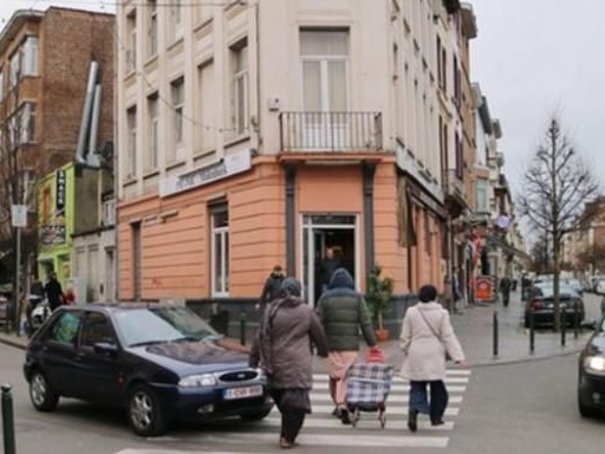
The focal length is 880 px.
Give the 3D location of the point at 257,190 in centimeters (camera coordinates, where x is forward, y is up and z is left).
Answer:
(2172, 89, 112)

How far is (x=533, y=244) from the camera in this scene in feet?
228

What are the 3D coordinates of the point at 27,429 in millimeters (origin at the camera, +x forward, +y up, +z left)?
(10497, -2457, 3324)

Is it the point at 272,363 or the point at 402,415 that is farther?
the point at 402,415

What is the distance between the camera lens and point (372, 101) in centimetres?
2186

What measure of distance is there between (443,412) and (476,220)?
40.6m

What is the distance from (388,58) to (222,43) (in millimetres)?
4560

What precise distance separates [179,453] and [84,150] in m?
30.7

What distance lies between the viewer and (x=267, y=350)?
31.4ft

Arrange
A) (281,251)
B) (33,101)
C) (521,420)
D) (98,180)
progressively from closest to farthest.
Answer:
(521,420)
(281,251)
(98,180)
(33,101)

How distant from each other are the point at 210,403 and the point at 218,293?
561 inches

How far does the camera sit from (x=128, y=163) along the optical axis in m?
30.0

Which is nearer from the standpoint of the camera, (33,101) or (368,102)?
(368,102)

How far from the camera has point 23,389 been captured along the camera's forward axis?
14.1m

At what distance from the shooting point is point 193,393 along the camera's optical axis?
31.8 ft

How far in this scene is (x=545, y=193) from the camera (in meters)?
27.6

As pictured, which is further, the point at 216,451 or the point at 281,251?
the point at 281,251

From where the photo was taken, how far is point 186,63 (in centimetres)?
2546

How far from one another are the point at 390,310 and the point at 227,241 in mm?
4875

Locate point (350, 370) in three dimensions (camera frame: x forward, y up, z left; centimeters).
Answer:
(1114, -180, -60)

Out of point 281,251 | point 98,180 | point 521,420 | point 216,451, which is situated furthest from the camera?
point 98,180

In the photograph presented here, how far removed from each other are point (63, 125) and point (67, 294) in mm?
18419

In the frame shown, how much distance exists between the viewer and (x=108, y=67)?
145 feet
